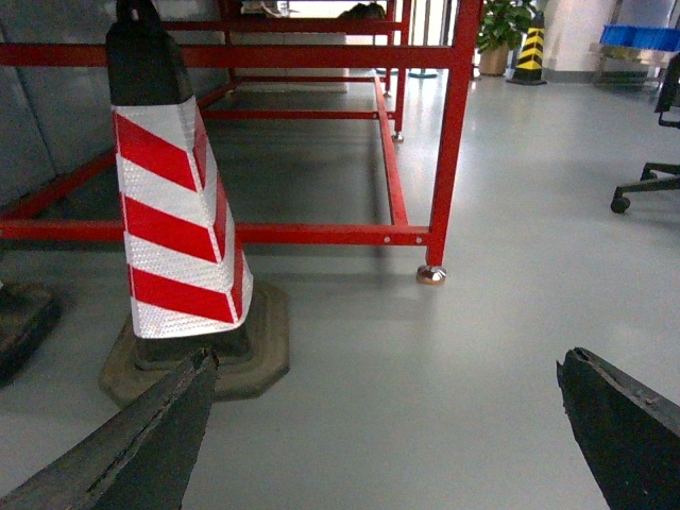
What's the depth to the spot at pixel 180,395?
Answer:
8.4 cm.
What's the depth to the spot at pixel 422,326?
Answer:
99.5 cm.
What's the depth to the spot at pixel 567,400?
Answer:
9.6 cm.
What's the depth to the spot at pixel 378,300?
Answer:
108.2 cm.
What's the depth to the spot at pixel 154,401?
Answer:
8.1 cm.
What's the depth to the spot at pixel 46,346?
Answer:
93.3 cm.
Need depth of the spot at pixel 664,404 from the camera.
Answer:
7.5 cm.
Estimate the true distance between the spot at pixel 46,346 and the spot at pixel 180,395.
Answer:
107.1 cm.
